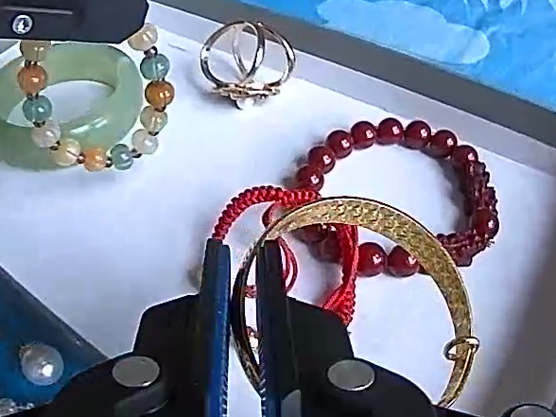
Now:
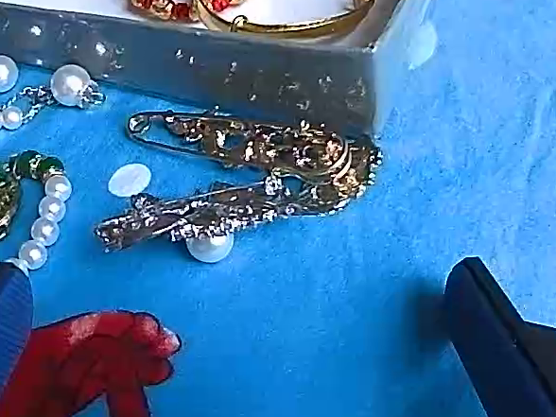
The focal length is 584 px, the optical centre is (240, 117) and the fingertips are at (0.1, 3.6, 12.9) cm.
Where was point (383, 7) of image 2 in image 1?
[491, 390]
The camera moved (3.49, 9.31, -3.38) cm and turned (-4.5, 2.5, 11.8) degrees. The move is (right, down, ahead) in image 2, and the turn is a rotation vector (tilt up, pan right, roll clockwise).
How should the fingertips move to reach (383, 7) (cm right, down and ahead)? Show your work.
Same point in image 1: (491, 390)
Lens distortion: too large to triangulate
Depth by eye ~ 19.3 cm
Right of the camera ~ 4.9 cm
Down from the camera ~ -3.8 cm
Offset = (right, down, depth) - fingertips = (4.9, -3.8, 19.3) - (0.1, 3.6, 12.9) = (4.8, -7.4, 6.4) cm
If I closed now, would that point be between the fingertips? no
